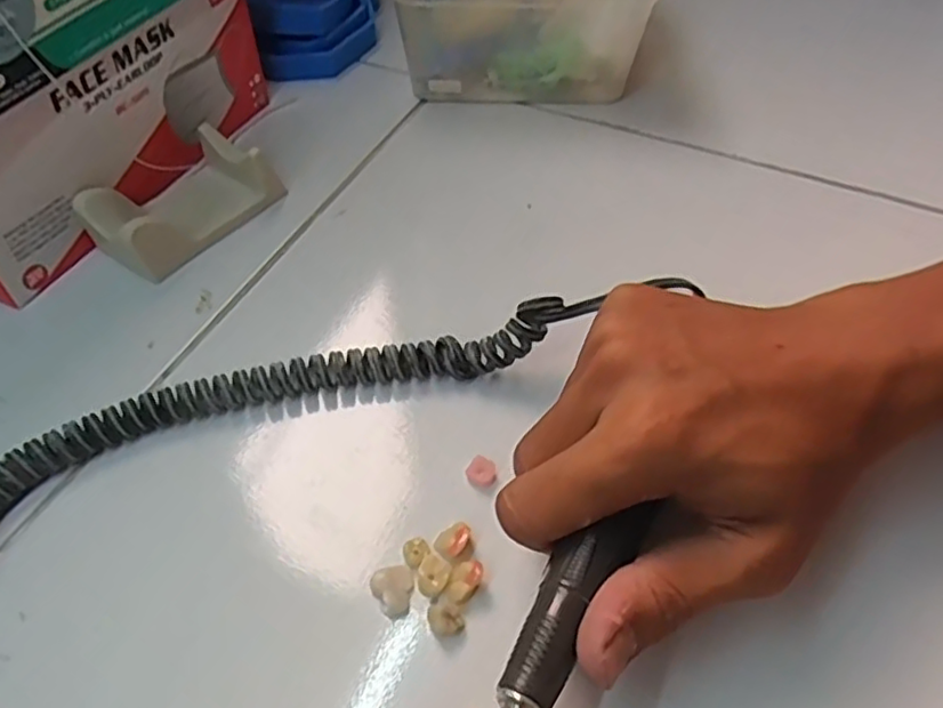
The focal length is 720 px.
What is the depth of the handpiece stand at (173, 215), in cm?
37.2
